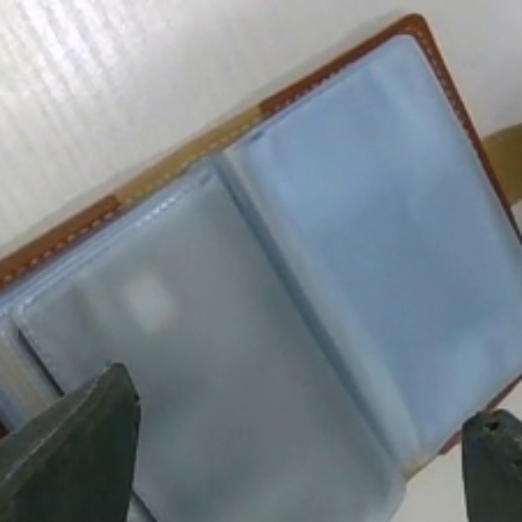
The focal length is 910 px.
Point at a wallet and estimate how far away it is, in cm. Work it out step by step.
Pixel: (315, 294)
Endpoints: (185, 146), (421, 462)
Span in the image = √((421 − 185)² + (462 − 146)²) = 394 px
Real span ≈ 9.7 cm
Depth = focal length × real span / span in the image = 910 × 9.7 / 394 = 22.4 cm
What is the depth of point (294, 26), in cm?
21.7
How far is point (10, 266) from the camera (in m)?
0.177
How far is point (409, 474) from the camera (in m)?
0.232
